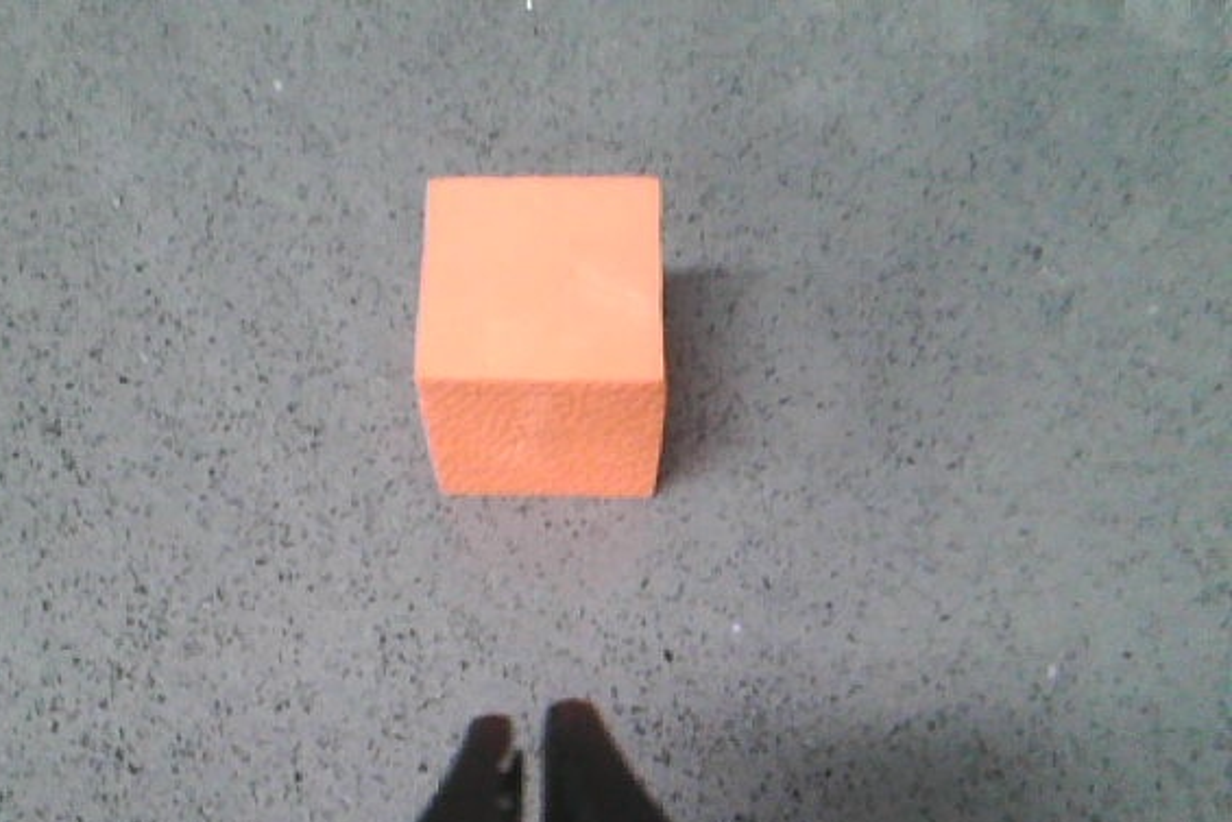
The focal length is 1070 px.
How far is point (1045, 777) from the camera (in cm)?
25.5
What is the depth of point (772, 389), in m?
0.310
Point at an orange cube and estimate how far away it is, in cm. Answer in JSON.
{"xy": [541, 332], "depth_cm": 24.9}
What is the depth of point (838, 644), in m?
0.273
